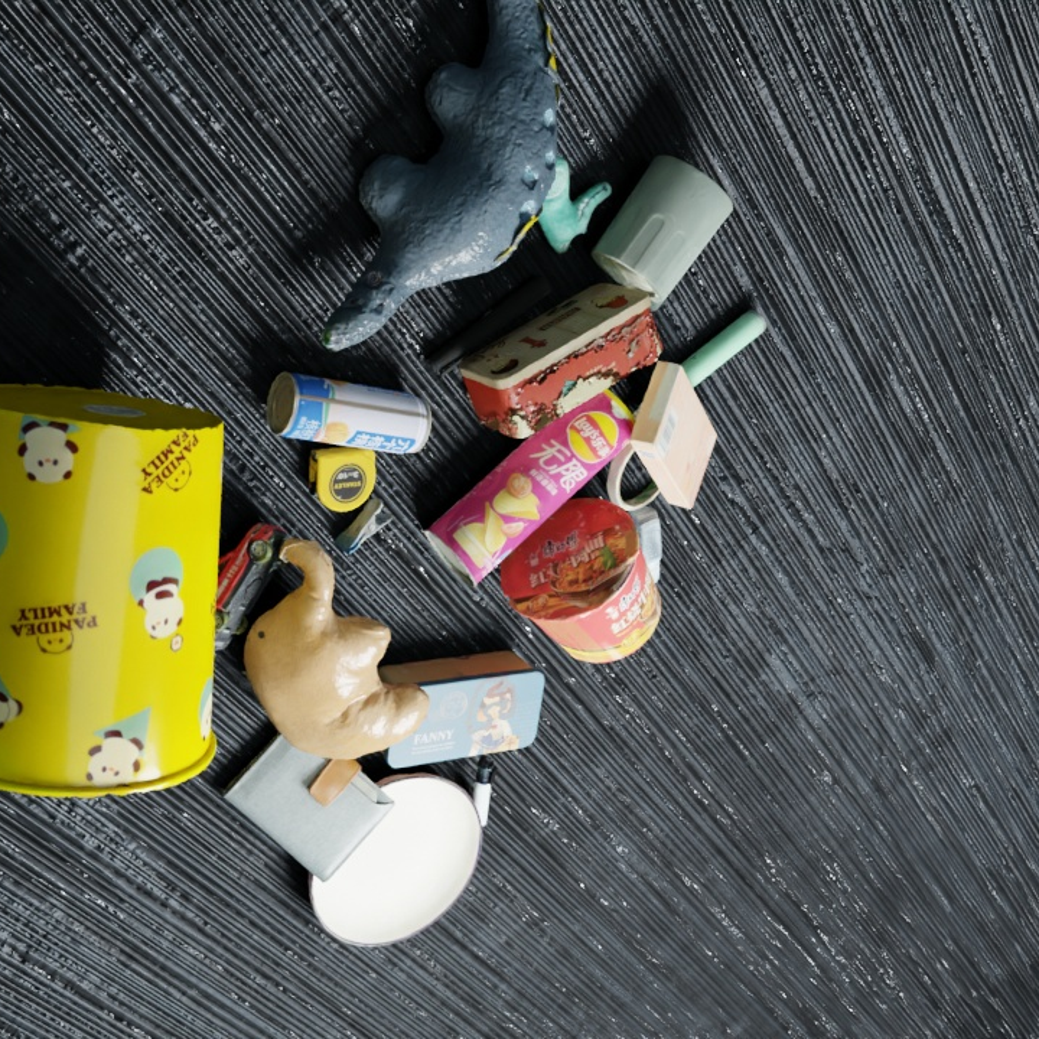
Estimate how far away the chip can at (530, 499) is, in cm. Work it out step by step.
Edges: (445, 562), (621, 401)
Real span across the view ~ 22.1 cm
Apparent span = sqrt((621 - 445)**2 + (562 - 401)**2) = 239 px
Focal length ~ 1320 px
Distance from the camera = focal length * real span / apparent span = 1320 * 22.1 / 239 = 122.1 cm
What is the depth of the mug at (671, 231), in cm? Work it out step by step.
Edges: (701, 171), (624, 285)
Real span across the view ~ 12.5 cm
Apparent span = sqrt((701 - 624)**2 + (285 - 171)**2) = 138 px
Distance from the camera = focal length * real span / apparent span = 1320 * 12.5 / 138 = 119.6 cm
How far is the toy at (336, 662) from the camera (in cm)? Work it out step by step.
Edges: (285, 540), (403, 739)
Real span across the view ~ 20.0 cm
Apparent span = sqrt((403 - 285)**2 + (739 - 540)**2) = 231 px
Distance from the camera = focal length * real span / apparent span = 1320 * 20.0 / 231 = 114.3 cm
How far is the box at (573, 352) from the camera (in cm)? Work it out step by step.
Edges: (473, 410), (651, 305)
Real span across the view ~ 18.4 cm
Apparent span = sqrt((651 - 473)**2 + (410 - 305)**2) = 207 px
Distance from the camera = focal length * real span / apparent span = 1320 * 18.4 / 207 = 117.3 cm
